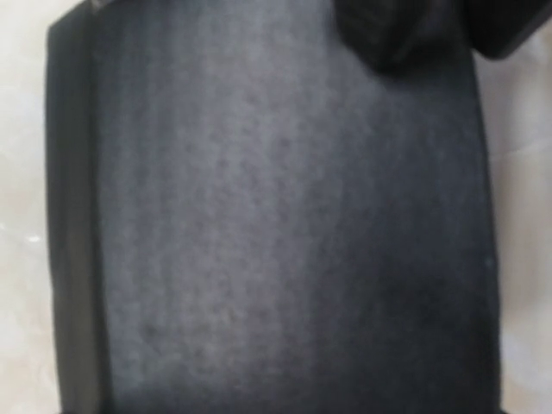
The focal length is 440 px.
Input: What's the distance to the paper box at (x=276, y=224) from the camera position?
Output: About 8.2 centimetres
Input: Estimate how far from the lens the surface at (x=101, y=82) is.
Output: About 9.3 centimetres
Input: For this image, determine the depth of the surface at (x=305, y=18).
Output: About 8.3 centimetres
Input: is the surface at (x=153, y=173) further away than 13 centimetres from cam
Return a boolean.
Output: False
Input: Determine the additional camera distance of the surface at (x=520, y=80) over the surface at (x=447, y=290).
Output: About 2.8 centimetres
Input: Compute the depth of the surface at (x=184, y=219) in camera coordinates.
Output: About 8.6 centimetres
